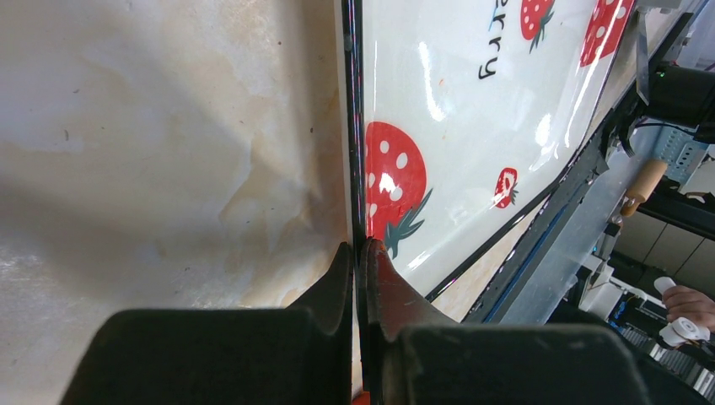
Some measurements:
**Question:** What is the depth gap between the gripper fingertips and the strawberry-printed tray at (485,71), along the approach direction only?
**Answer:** I'd say 7.8 centimetres.

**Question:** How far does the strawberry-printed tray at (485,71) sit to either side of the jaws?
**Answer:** Roughly 5.8 centimetres right for the strawberry-printed tray at (485,71).

